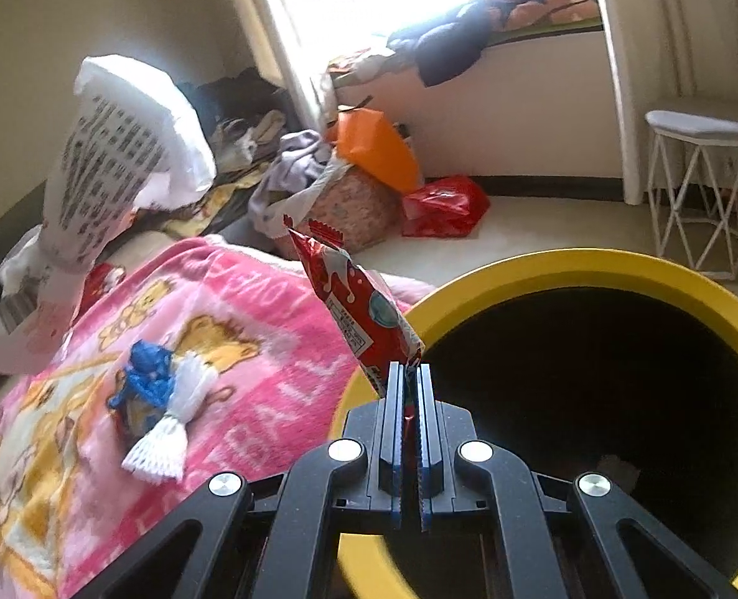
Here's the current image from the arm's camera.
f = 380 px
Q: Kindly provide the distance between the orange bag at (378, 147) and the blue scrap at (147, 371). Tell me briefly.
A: I'd say 1.33 meters.
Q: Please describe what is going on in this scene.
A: A dark two-fingered gripper is holding a small red wrapper near a round, dark container with a yellow rim. To the left is a pink blanket with bear designs, with a crumpled blue piece and a white netted piece on it. Behind are piles of clothes and bags, a curtained window and a white stool.
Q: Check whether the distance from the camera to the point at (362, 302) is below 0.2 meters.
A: yep
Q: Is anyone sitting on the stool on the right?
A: No, nobody is sitting on the stool.
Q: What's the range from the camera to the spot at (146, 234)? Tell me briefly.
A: Looks like 1.54 meters.
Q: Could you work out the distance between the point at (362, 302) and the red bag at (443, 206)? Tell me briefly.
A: 1.35 meters
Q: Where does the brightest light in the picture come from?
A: The brightest light comes from the window at the top, which looks washed out.
